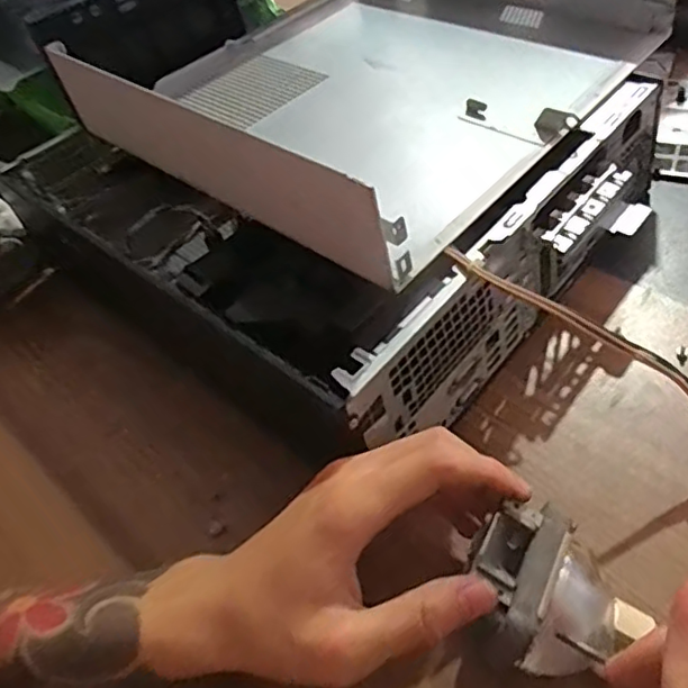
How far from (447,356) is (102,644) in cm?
19.6

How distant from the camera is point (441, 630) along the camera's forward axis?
0.272 metres

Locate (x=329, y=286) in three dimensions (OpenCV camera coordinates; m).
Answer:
(-0.006, -0.036, 0.389)

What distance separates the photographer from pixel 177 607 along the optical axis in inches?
12.34

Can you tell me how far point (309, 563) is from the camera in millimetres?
285

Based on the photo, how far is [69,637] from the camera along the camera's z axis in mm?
322

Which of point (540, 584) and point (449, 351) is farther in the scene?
point (449, 351)

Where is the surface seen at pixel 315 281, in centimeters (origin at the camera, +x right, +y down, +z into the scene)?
(-1.5, -3.9, 39.5)

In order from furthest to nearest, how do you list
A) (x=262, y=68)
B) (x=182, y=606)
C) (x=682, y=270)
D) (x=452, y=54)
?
(x=262, y=68) > (x=452, y=54) > (x=682, y=270) > (x=182, y=606)

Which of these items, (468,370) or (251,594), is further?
(468,370)

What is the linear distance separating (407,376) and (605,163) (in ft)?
0.654

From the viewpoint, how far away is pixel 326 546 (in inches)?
11.19

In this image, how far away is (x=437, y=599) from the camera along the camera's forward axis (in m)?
0.274

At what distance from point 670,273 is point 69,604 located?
39.6 centimetres

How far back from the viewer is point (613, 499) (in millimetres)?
353

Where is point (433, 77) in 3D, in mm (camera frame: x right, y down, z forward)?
(71, -210, 487)

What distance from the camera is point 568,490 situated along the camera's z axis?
36.0 cm

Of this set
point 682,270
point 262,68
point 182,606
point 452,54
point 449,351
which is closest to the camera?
point 182,606

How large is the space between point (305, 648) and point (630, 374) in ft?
0.790

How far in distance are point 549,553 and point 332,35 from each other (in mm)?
490

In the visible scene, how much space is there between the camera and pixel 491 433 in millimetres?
394

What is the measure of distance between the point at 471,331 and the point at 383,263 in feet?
0.228

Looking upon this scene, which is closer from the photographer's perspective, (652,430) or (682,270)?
(652,430)
